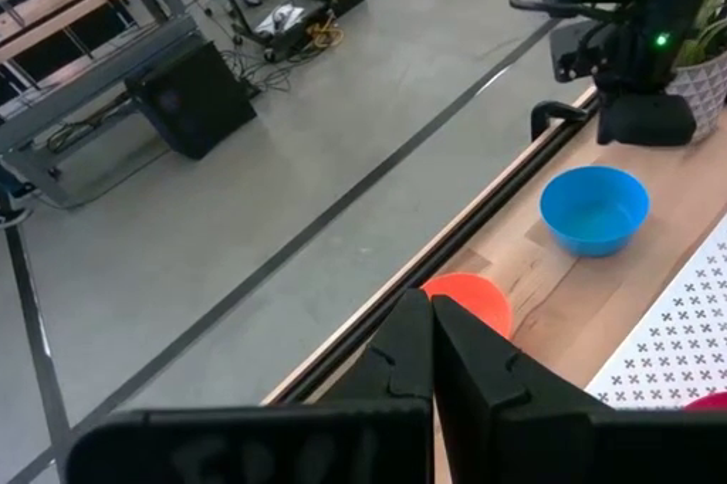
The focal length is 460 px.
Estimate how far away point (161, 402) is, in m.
1.62
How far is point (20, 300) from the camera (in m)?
2.24
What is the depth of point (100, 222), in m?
2.47
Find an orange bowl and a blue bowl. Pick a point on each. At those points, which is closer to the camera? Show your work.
Orange bowl: at (466, 287), depth ≈ 52.0 cm
Blue bowl: at (595, 202), depth ≈ 58.1 cm
Compare the depths: 52.0 < 58.1
Closer to the camera: orange bowl
